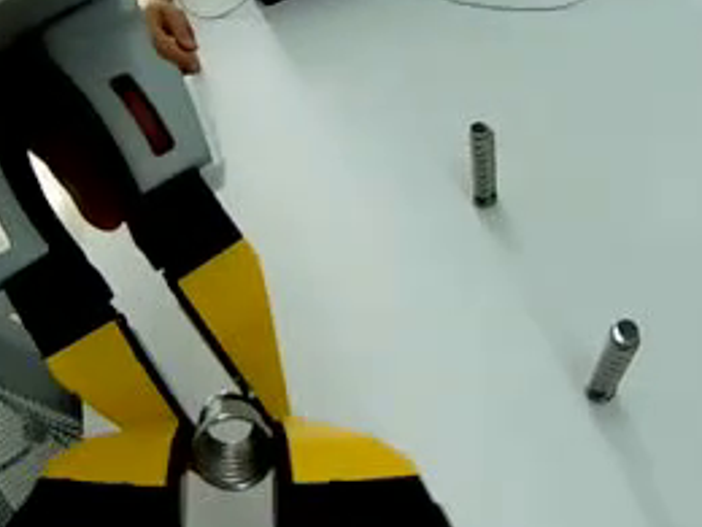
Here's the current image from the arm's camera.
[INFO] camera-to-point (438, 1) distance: 50.6 cm
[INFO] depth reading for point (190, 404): 29.9 cm
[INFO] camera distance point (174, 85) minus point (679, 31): -26.7 cm
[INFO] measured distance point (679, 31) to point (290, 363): 41.1 cm
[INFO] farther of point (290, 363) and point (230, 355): Point (290, 363)
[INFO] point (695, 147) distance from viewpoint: 33.1 cm
